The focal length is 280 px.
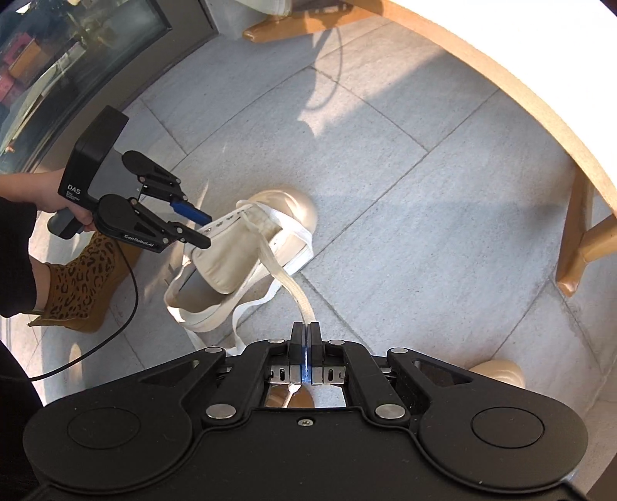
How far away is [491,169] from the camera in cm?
41.4

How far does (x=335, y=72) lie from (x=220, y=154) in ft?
0.919

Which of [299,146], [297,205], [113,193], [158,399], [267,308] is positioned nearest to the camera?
[158,399]

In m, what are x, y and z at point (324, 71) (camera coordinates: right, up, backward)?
(0.036, 0.374, -0.487)

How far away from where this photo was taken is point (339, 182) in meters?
0.438

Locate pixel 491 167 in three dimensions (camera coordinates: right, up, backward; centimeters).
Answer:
(32.6, 16.1, -41.5)

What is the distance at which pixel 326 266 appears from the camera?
0.416 metres

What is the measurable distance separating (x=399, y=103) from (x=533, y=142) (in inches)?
11.77

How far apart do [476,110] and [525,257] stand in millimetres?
295

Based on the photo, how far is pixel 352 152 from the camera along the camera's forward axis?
44.6 cm

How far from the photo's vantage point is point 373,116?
0.455 meters

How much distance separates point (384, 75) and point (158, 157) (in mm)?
475

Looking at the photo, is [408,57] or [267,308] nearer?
[267,308]

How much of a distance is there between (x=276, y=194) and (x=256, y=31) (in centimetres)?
31.0

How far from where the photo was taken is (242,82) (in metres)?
0.504

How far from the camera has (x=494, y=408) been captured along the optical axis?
4.7 cm

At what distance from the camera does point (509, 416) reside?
4.3cm

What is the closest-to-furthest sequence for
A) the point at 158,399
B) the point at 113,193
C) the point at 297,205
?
the point at 158,399 → the point at 113,193 → the point at 297,205

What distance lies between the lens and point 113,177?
254 mm

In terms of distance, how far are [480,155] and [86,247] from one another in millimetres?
716

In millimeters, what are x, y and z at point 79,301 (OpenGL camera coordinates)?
(-373, -70, -360)

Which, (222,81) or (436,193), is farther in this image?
(222,81)

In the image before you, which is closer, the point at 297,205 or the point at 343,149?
the point at 297,205
